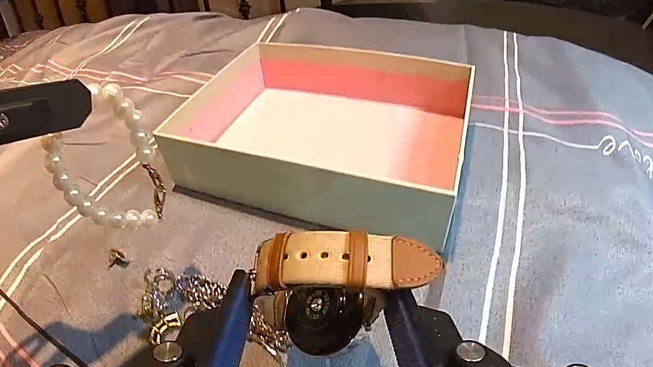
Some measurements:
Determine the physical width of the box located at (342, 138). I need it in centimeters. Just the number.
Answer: 21.3
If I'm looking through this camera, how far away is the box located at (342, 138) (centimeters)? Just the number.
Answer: 30.1
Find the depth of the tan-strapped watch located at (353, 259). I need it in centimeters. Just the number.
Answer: 10.3
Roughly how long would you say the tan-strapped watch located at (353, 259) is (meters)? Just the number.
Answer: 0.054
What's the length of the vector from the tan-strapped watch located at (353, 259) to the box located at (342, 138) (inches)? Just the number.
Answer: 8.1
